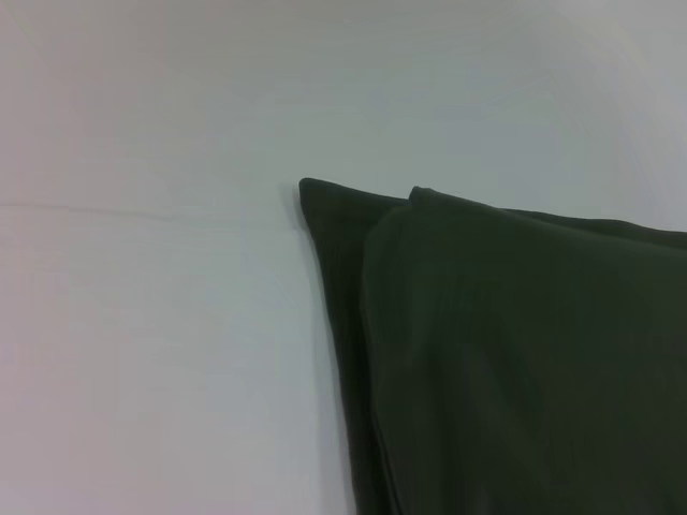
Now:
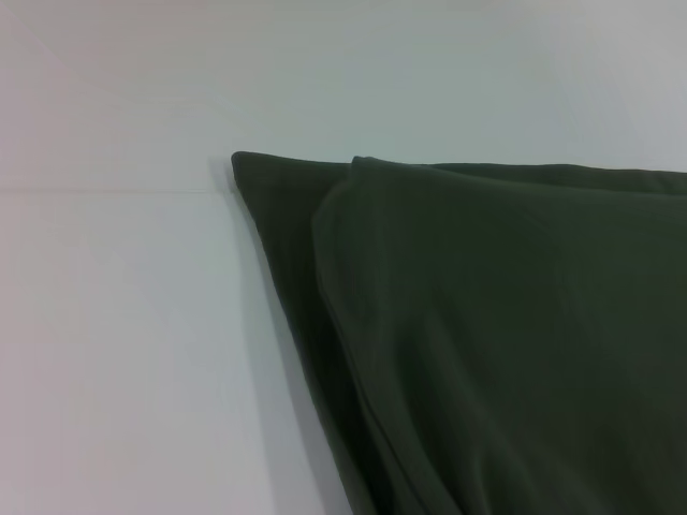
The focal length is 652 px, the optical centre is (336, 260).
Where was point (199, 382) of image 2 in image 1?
[248, 392]
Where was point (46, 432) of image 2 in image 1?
[100, 426]
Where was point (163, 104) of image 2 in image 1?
[229, 135]
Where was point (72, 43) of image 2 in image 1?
[149, 75]
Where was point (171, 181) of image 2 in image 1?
[232, 205]
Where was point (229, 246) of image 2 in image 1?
[284, 268]
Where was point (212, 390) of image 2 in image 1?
[260, 401]
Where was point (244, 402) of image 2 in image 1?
[291, 416]
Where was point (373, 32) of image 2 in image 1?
[429, 87]
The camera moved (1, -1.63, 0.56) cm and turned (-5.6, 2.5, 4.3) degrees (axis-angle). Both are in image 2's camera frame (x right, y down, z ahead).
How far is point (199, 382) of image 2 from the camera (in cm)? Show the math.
Same point in image 1: (248, 392)
Lens distortion: small
Corrected for the turn = (248, 392) rotated by (5.6, -2.5, -4.3) degrees = (228, 335)
Shift in y = 335 - 382 = -47 px
Pixels from centre = 335 - 260 = 75 px
Depth = (focal length * move down - pixels from centre * move ahead) / shift = (652 * (-1.63) - 75 * 0.56) / (-47) = (-1062.76 - 42) / (-47) = -1104.76 / (-47) = 23.5 cm
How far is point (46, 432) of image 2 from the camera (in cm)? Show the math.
Same point in image 1: (100, 426)
Lens distortion: small
Corrected for the turn = (100, 426) rotated by (5.6, -2.5, -4.3) degrees = (83, 380)
Shift in y = 380 - 432 = -52 px
Pixels from centre = 380 - 260 = 120 px
Depth = (focal length * move down - pixels from centre * move ahead) / shift = (652 * (-1.63) - 120 * 0.56) / (-52) = (-1062.76 - 67.2) / (-52) = -1129.96 / (-52) = 21.7 cm
